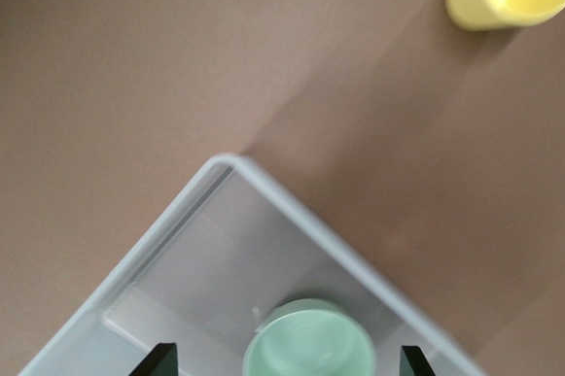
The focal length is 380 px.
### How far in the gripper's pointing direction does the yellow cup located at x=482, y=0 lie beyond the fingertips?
It's 125 mm.

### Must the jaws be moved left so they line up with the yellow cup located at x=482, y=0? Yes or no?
no

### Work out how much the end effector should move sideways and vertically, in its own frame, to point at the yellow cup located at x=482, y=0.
Move the gripper 132 mm right and 204 mm up.

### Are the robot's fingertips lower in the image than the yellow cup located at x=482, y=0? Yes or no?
Yes.

